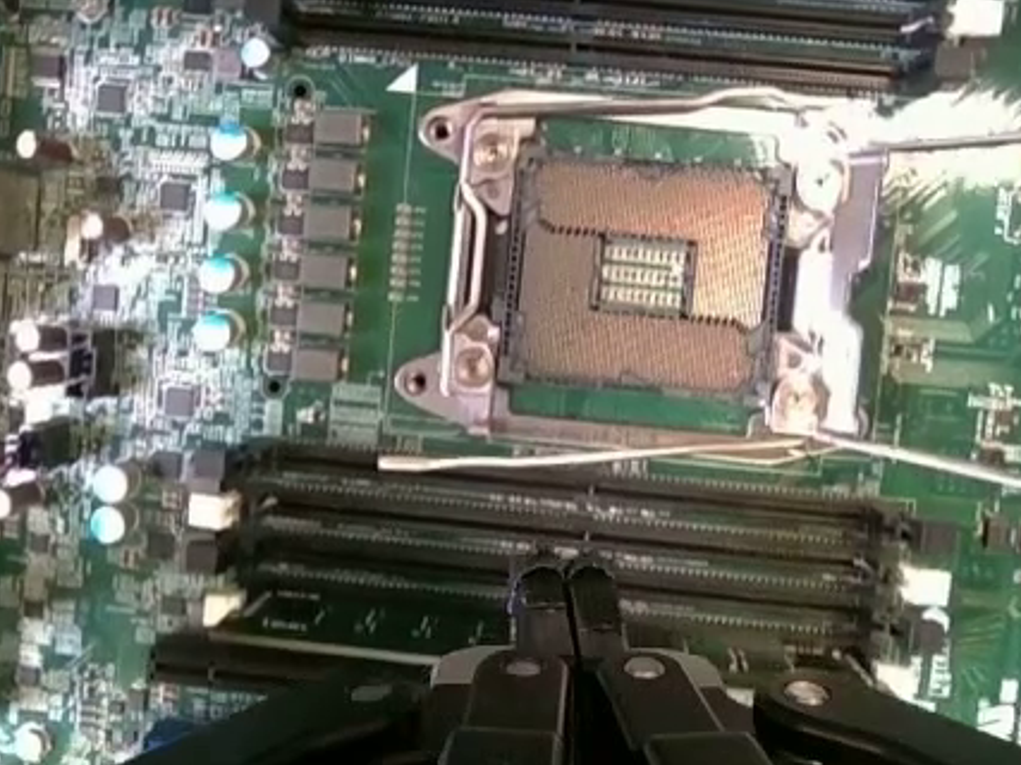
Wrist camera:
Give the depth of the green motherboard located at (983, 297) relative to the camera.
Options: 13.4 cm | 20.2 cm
20.2 cm
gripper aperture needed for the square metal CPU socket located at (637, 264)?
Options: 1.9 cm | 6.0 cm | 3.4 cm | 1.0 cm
6.0 cm
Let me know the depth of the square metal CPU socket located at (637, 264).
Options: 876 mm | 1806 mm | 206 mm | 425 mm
206 mm
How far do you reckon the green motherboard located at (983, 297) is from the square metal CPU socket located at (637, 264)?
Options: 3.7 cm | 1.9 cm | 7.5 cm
7.5 cm
